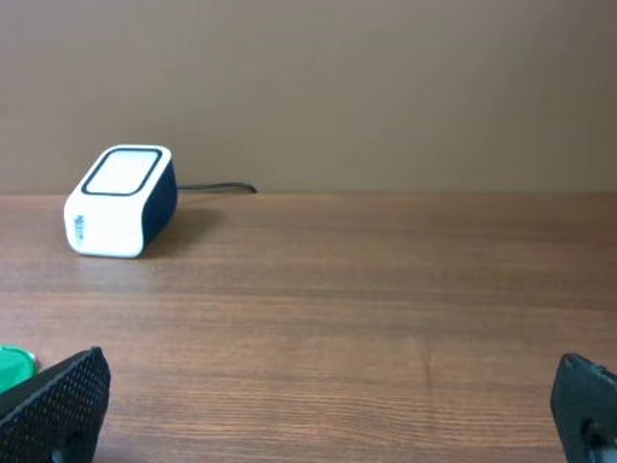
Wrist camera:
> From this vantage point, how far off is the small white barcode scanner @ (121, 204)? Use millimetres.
Close to 479 mm.
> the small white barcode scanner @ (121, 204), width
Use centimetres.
Approximately 11.3 cm.
